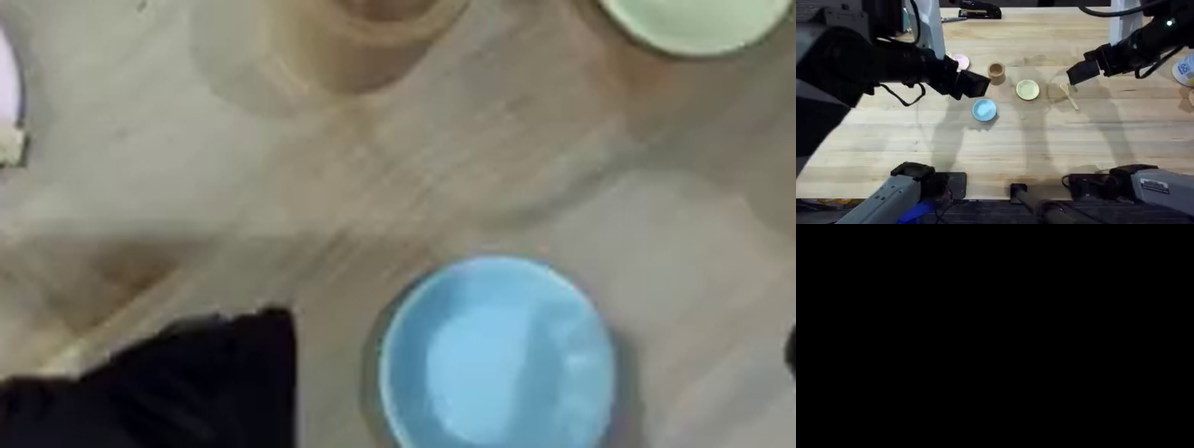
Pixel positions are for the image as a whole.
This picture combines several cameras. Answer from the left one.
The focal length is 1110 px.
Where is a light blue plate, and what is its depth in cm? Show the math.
Location: (495, 376)
Endpoints: (376, 376), (620, 376)
Size in the image = 620 − 376 = 244 px
Actual size ≈ 8.2 cm
Depth = focal length × actual size ÷ size in the image = 1110 × 8.2 ÷ 244 = 37.3 cm
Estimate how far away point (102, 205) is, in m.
0.363
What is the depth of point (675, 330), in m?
0.383
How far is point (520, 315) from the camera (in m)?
0.373
